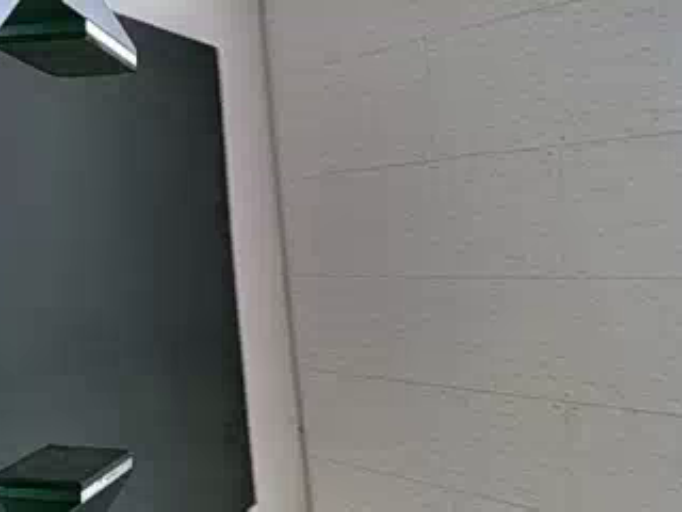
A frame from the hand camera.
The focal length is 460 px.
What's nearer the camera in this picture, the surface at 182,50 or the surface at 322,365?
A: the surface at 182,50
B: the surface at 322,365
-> A
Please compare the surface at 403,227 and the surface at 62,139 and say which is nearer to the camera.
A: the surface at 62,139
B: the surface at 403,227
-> A
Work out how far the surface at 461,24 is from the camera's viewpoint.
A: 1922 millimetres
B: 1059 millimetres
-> B
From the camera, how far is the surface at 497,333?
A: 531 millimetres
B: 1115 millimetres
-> B
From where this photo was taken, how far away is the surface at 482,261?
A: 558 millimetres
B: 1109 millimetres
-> B
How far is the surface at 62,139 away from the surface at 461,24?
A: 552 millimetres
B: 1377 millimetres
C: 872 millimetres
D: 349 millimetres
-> C
